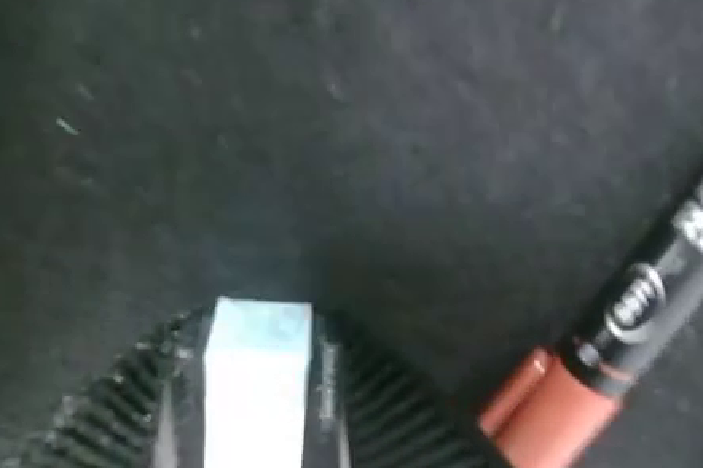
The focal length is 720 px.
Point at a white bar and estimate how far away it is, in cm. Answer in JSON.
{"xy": [260, 339], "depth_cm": 11.9}
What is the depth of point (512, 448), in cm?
13.2
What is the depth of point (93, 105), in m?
0.113
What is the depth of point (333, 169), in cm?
11.6
